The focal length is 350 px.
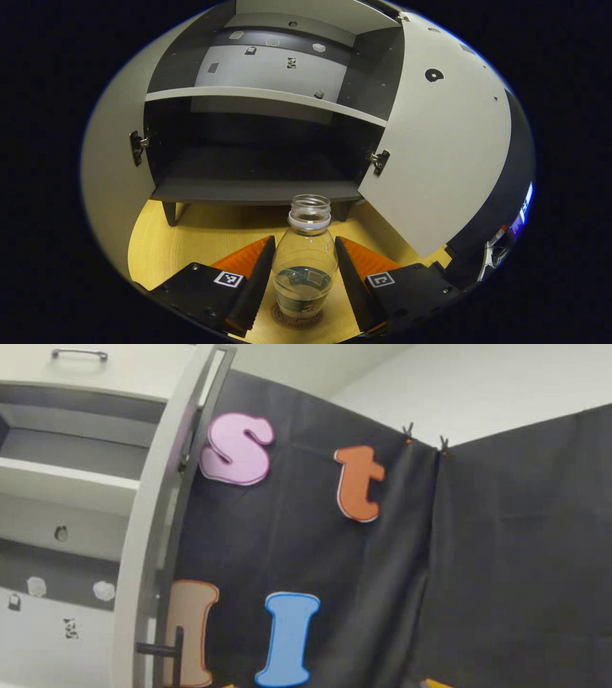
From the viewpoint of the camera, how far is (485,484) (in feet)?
3.197

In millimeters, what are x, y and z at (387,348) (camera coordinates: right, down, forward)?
(509, -1276, 1964)

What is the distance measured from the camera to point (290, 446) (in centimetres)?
97.6

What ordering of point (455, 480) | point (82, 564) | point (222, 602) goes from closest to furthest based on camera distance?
point (82, 564) < point (222, 602) < point (455, 480)

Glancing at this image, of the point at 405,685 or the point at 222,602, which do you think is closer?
the point at 222,602

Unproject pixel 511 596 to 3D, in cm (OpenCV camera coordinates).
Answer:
(54.5, 23.2, 76.5)

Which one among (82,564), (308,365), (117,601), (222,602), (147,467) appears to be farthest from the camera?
(308,365)

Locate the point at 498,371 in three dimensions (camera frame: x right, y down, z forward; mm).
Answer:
(835, -754, 1225)

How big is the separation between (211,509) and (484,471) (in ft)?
2.757

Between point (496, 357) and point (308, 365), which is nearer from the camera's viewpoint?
point (496, 357)

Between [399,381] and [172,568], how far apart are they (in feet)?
6.197

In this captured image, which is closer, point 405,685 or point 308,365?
point 405,685

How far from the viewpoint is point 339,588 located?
95.0 centimetres

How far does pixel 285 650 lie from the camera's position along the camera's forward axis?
2.826 feet

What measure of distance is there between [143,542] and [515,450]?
42.17 inches

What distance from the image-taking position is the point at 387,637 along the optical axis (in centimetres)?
97.1

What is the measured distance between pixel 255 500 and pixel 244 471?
0.093 meters

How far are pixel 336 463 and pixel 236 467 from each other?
0.304 meters

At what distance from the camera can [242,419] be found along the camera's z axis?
940 millimetres

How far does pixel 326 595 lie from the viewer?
0.932 m

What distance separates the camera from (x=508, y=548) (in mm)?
825

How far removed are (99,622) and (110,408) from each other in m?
0.499

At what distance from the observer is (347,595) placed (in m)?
0.961
